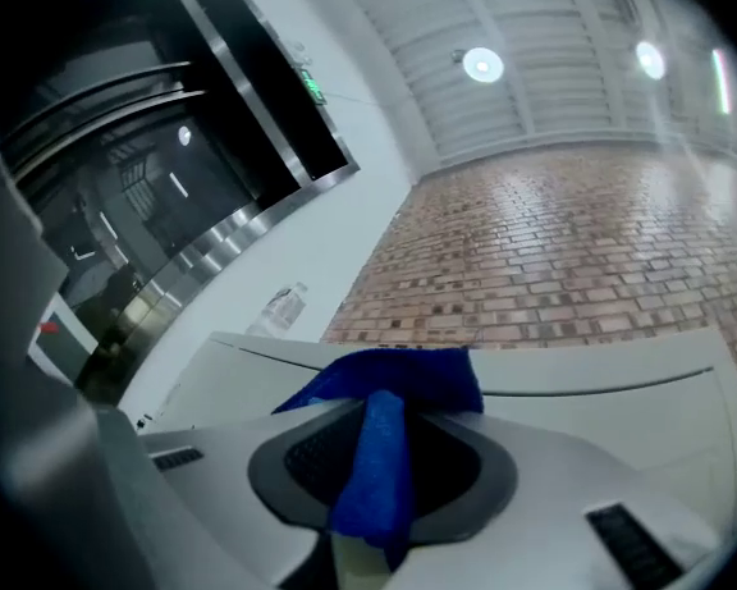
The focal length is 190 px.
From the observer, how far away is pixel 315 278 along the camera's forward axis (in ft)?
3.119

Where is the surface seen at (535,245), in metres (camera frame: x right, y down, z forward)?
(0.746, -0.238, 0.685)

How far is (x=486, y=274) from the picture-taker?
0.718m

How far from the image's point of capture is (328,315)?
0.980 m

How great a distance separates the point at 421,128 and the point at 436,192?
1.631 metres

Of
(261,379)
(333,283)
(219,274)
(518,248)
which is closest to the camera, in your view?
(261,379)

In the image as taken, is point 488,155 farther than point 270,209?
Yes

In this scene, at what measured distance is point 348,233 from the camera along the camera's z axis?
1.227m

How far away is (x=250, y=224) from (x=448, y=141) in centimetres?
326.8

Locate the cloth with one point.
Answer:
(381, 428)

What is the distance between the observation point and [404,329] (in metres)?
0.724

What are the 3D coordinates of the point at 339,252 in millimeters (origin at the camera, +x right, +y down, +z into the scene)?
(-170, -249, 1128)

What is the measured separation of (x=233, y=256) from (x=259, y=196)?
0.485 metres

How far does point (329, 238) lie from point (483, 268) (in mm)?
809

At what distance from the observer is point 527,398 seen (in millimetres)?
80

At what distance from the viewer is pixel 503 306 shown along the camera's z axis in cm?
57.2

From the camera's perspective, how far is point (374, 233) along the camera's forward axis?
1.495 metres

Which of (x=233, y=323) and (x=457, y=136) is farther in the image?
(x=457, y=136)
